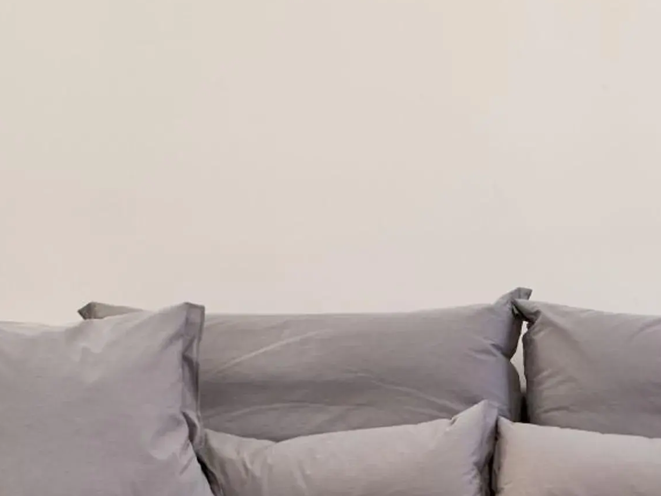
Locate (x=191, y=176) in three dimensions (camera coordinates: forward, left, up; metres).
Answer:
(3.51, 0.38, 0.20)

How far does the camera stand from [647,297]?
129 inches

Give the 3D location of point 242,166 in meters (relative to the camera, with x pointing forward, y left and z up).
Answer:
(3.49, 0.24, 0.23)

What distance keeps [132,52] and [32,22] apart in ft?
0.98

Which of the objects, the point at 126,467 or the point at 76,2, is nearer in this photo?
the point at 126,467

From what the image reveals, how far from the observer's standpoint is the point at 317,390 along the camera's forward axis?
296cm

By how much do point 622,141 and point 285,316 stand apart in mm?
1067

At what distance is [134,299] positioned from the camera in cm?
350

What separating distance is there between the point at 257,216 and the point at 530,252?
2.54 feet

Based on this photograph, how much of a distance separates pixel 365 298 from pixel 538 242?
1.67 ft

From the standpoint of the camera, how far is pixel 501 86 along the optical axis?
3381mm

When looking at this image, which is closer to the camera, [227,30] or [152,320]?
[152,320]

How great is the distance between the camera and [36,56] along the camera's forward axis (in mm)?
3595

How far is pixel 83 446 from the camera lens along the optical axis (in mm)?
2581

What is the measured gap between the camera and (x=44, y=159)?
3.57 metres

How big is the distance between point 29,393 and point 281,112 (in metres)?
1.21

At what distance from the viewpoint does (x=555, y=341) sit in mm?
2937

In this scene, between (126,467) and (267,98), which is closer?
(126,467)

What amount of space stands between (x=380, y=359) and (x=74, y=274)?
1.04 metres

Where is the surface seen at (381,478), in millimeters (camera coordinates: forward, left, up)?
(2683, -115, -516)

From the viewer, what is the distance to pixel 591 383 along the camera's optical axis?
286cm
